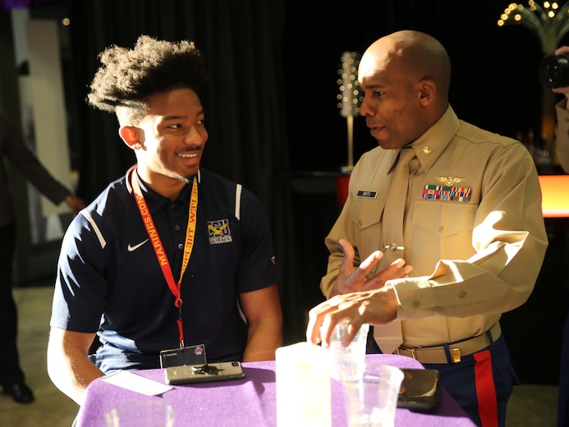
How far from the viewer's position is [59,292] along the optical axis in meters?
2.00

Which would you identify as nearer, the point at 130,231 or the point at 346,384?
the point at 346,384

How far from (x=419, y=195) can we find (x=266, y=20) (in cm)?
233

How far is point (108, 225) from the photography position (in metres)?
2.06

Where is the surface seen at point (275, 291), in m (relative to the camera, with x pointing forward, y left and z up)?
(2.27, 0.03, -0.25)

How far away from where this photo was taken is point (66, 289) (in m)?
1.98

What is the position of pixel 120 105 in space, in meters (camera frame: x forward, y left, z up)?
(2.17, 0.50, 0.33)

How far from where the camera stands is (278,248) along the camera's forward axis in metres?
4.15

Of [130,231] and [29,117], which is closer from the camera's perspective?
[130,231]

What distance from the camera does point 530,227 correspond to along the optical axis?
179cm

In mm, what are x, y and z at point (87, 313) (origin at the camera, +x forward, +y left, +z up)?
(1976, 545, -276)

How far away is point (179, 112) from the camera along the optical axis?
2111 mm

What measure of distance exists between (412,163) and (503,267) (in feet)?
1.54

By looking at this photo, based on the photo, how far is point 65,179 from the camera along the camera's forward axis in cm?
596

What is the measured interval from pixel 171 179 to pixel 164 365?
582 mm

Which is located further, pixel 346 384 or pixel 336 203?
pixel 336 203

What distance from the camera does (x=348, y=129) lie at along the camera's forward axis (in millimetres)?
4237

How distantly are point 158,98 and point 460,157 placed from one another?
89 cm

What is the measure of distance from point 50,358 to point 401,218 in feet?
3.39

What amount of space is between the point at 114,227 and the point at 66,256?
6.1 inches

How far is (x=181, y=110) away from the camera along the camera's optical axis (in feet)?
6.94

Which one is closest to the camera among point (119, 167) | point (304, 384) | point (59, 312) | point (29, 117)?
point (304, 384)

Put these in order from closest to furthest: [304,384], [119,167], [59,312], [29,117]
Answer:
1. [304,384]
2. [59,312]
3. [119,167]
4. [29,117]
